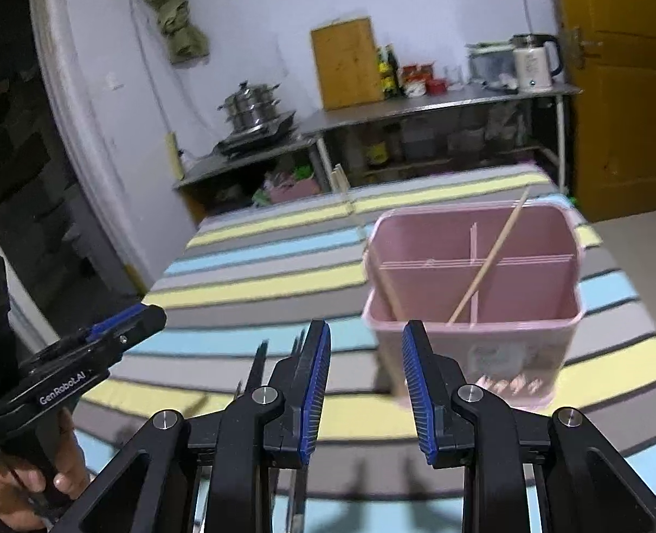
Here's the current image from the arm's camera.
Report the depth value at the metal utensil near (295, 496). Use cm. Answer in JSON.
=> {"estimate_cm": 23.1}
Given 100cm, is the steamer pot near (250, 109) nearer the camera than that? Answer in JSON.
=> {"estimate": false}
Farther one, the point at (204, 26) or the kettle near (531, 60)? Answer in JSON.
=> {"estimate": "point at (204, 26)"}
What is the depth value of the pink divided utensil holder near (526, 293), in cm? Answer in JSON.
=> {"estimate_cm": 20.8}
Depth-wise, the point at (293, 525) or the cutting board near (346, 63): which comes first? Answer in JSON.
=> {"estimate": "point at (293, 525)"}
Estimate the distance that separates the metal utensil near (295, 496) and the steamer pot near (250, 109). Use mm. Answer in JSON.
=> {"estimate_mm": 1479}
